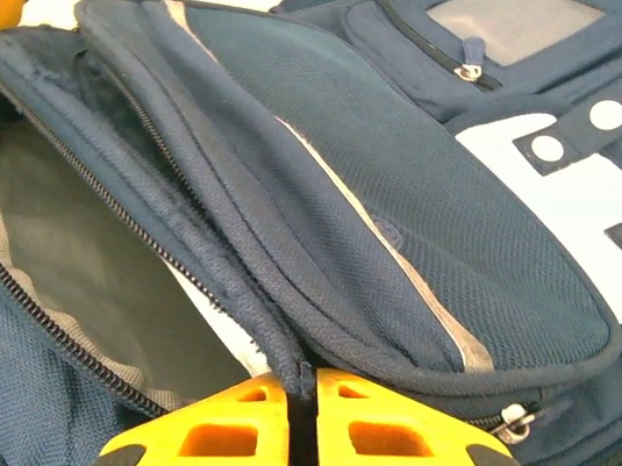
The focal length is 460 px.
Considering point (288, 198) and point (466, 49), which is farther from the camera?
point (466, 49)

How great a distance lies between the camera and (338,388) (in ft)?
0.269

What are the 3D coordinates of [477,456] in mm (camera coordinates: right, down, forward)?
(22, 30, 61)

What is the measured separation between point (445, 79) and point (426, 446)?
23.4cm

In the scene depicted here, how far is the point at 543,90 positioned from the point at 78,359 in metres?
0.258

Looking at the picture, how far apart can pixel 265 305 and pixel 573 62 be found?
10.16 inches

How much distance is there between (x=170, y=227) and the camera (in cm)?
9.6

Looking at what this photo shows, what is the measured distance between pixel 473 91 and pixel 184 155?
0.656ft

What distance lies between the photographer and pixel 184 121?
0.373ft

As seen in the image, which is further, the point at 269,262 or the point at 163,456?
the point at 269,262

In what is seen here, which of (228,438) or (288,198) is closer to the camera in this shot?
(228,438)

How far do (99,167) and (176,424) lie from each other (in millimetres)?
63

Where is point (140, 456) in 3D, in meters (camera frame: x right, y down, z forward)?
(-0.023, 0.030, 0.061)

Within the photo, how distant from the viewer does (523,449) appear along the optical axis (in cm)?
13.3

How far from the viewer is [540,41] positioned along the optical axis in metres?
0.277

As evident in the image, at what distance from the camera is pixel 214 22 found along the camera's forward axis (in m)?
0.224

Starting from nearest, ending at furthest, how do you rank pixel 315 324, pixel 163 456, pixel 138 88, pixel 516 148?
1. pixel 163 456
2. pixel 315 324
3. pixel 138 88
4. pixel 516 148

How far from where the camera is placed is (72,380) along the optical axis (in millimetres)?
118

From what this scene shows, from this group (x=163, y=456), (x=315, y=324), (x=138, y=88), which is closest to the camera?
(x=163, y=456)

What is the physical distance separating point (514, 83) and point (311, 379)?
0.234 meters

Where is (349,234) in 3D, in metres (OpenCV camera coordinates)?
(0.009, 0.000, 0.113)

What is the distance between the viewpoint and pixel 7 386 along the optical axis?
0.118 m

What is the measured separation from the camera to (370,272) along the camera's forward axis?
0.354 ft
